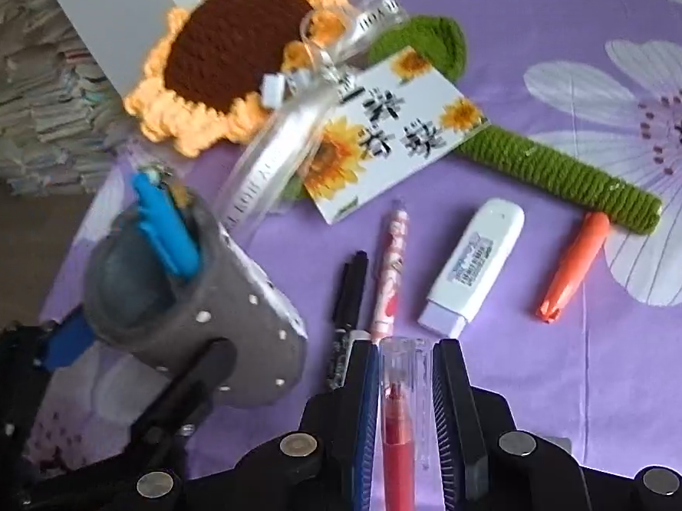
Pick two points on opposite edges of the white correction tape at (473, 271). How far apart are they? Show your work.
Real span ~ 2.5 cm
Edge pixels: (451, 255), (495, 280)
Span in pixels = sqrt((495 - 451)**2 + (280 - 255)**2) = 51 px
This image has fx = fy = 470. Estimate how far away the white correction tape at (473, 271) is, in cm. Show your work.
Depth = focal length * real span / span in pixels = 470 * 2.5 / 51 = 23.0 cm
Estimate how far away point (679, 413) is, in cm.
18.1
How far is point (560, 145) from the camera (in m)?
0.28
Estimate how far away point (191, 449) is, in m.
0.21
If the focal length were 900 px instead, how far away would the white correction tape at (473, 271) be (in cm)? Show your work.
Depth = focal length * real span / span in pixels = 900 * 2.5 / 51 = 44.1 cm
